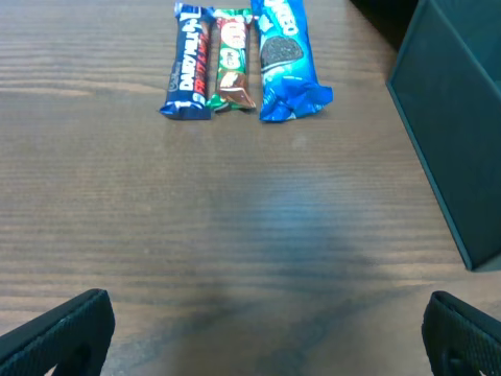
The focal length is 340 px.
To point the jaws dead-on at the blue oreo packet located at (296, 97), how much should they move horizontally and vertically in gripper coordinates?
24 mm right and 21 mm up
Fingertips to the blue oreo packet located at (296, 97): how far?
191 mm
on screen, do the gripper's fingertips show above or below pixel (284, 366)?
above
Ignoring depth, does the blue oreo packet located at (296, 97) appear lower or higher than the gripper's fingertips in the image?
higher
